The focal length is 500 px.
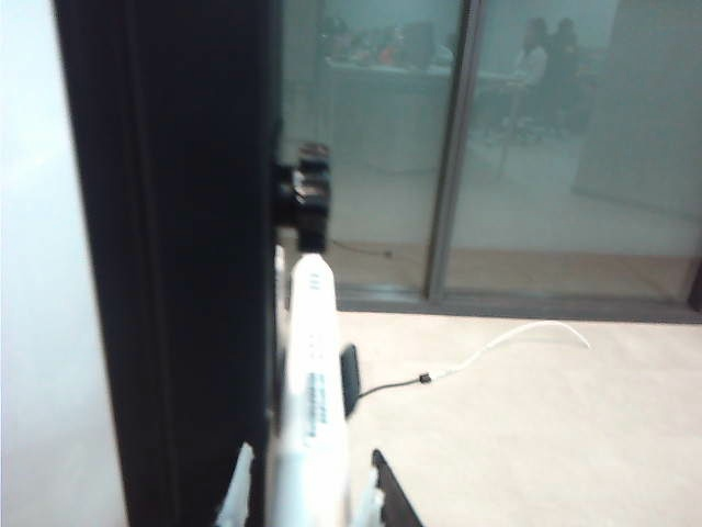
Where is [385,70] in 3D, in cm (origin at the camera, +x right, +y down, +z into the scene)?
(8.0, -54.3, 142.3)

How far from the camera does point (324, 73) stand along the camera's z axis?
142.1 centimetres

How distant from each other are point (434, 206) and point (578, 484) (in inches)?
33.88

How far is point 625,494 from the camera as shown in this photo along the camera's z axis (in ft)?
3.792

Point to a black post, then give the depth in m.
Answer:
(176, 275), 0.092 m

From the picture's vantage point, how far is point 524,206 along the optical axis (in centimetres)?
161.2

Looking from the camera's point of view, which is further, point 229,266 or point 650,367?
point 650,367

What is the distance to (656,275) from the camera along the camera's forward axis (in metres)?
1.739

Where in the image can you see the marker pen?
(310, 373)

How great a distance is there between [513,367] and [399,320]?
16.02 inches

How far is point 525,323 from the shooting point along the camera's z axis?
1764 millimetres

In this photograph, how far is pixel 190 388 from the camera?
10.2cm

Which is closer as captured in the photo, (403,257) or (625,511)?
(625,511)

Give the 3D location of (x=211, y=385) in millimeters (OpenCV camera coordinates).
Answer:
(-30, 25, 103)

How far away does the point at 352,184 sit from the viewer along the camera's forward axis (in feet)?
5.153

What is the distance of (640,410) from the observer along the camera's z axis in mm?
1402

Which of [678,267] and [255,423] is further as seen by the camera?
[678,267]

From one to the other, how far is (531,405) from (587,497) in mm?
283

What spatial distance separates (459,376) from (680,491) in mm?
587
